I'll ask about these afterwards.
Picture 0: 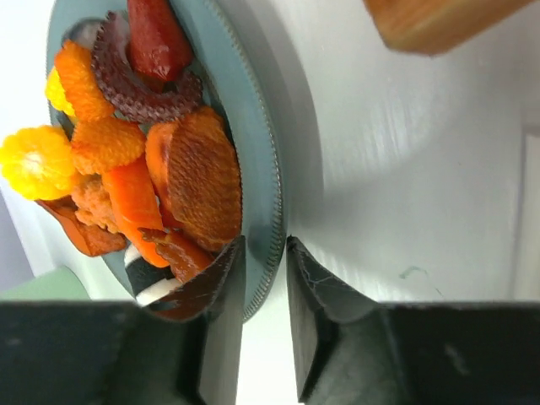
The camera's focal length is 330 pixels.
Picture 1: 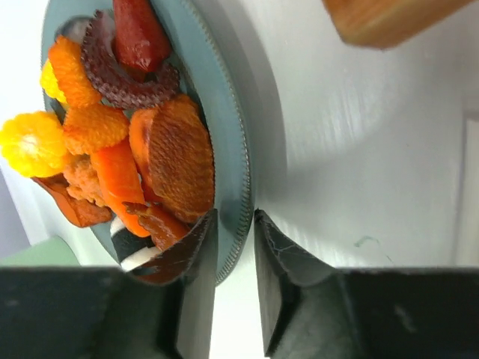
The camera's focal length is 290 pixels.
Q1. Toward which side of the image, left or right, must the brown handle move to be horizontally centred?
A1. left

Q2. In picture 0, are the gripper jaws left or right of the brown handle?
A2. left

